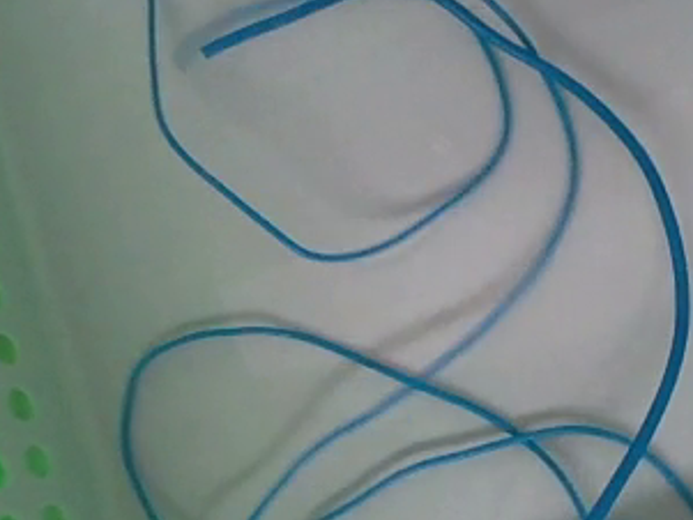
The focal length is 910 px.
### From the camera, how far is point (344, 291)?
[1] 8.2 cm
[2] 13.7 cm
[3] 22.8 cm
[3] 22.8 cm

### From the camera, how far is point (33, 233)?
[1] 26.0 cm
[2] 42.2 cm
[1] 26.0 cm

### From the camera, how far is point (54, 14)?
[1] 40.6 cm
[2] 62.2 cm
[3] 17.3 cm
[4] 26.5 cm
[4] 26.5 cm

### From the camera, how far is point (684, 63)?
[1] 11.8 cm
[2] 6.9 cm
[3] 4.0 cm
[4] 20.4 cm
[4] 20.4 cm

### From the camera, how far is point (219, 415)?
[1] 12.3 cm
[2] 23.7 cm
[2] 23.7 cm

### From the camera, how far is point (507, 392)?
[1] 21.2 cm
[2] 10.2 cm
[1] 21.2 cm

### Find the distance between point (470, 47) and the camera.
[1] 11.8 cm
[2] 22.2 cm
[2] 22.2 cm

